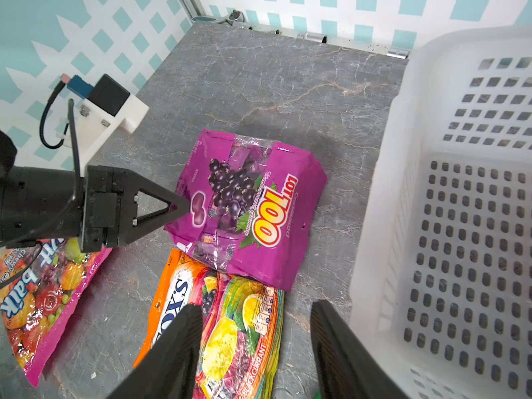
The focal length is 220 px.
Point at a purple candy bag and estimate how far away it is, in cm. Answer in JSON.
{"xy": [250, 183], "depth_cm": 24.1}
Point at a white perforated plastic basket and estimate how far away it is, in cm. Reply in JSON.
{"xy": [465, 288], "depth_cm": 19.9}
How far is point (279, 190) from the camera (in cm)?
22.5
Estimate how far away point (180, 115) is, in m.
0.422
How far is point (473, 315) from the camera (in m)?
0.192
